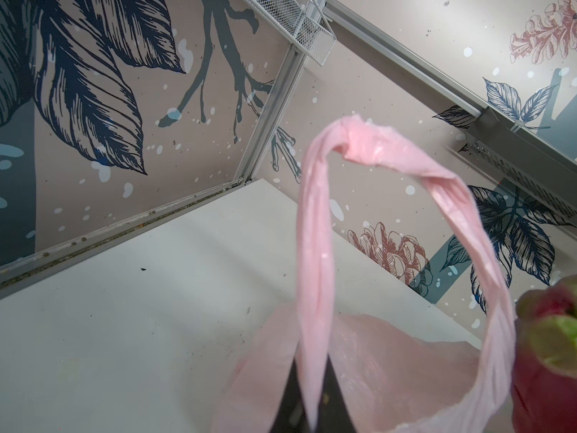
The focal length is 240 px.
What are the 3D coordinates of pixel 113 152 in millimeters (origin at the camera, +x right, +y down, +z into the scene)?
(-231, -81, 344)

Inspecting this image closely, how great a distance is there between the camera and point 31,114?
24.9 centimetres

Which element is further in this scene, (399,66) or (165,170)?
(399,66)

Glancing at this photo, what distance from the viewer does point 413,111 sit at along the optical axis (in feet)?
1.781

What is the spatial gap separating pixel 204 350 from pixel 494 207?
2.175ft

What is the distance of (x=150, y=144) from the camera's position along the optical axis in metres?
0.392

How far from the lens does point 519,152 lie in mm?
362

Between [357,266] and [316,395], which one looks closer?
[316,395]

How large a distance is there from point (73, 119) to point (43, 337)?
0.205 meters

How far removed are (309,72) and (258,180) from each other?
0.288m

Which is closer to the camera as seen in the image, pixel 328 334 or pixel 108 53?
pixel 328 334

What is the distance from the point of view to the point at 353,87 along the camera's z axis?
22.38 inches

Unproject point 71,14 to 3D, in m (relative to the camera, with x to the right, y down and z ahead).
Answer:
(-0.191, -0.168, 0.230)

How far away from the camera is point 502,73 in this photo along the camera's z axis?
465 mm

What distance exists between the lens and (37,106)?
0.815 ft

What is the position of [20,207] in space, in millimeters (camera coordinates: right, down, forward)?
(-289, -9, 290)

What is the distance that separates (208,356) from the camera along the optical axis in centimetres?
29.1

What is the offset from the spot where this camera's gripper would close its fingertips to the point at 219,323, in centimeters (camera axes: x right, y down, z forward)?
(-9.5, 8.1, 23.0)

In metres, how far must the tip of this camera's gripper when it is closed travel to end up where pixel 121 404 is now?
0.229

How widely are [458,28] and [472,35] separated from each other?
3.1cm

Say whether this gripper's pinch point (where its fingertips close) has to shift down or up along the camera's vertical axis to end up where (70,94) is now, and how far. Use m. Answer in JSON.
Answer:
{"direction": "up", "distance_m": 0.165}

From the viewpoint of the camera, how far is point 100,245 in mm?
394

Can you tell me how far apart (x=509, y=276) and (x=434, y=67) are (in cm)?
51.5

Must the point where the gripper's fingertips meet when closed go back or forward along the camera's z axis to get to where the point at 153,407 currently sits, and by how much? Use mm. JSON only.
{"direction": "forward", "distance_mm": 141}

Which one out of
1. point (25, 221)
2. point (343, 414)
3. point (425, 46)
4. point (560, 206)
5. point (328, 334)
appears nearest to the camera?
point (343, 414)

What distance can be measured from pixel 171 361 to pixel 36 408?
9.5 centimetres

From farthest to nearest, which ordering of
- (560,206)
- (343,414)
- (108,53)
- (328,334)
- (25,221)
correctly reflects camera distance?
1. (560,206)
2. (25,221)
3. (108,53)
4. (328,334)
5. (343,414)
